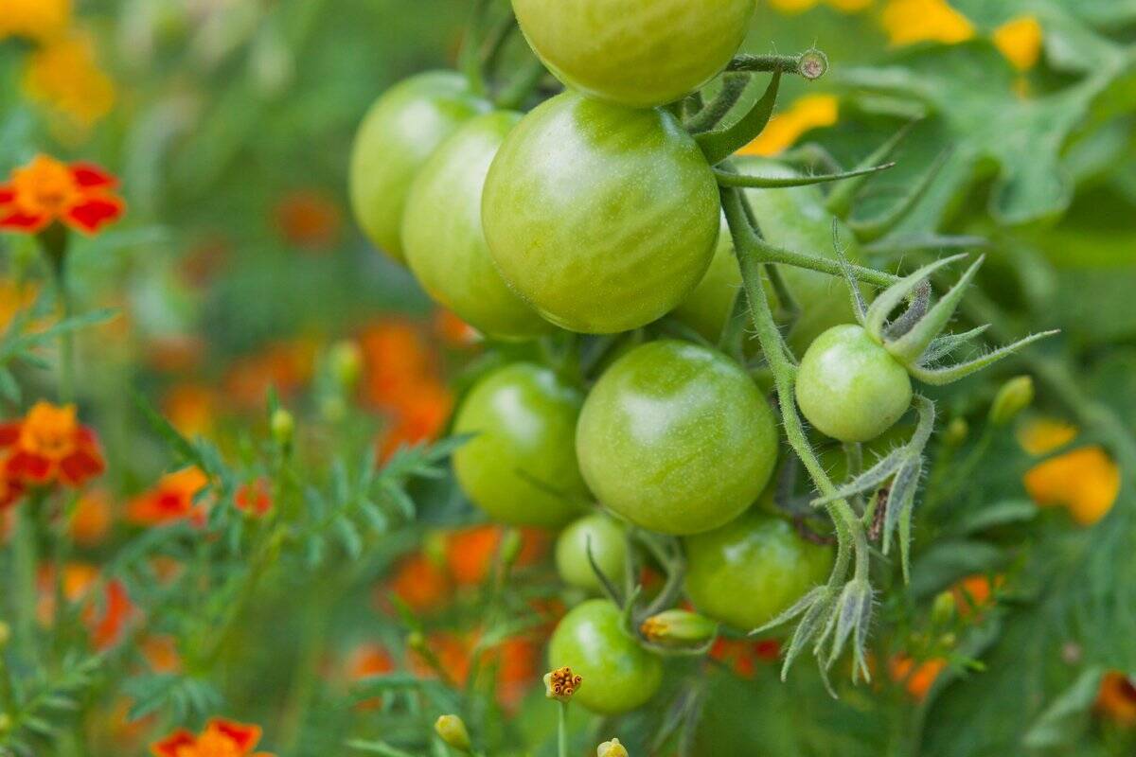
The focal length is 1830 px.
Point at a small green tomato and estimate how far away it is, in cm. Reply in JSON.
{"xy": [851, 385], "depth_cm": 35.6}
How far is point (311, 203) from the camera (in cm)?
84.9
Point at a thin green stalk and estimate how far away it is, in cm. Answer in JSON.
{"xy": [788, 383], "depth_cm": 37.6}
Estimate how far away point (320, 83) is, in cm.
81.6
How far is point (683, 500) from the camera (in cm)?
39.1
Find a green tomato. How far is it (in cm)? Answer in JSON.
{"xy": [600, 212], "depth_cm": 37.3}
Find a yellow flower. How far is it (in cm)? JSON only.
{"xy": [794, 124], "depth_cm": 59.1}
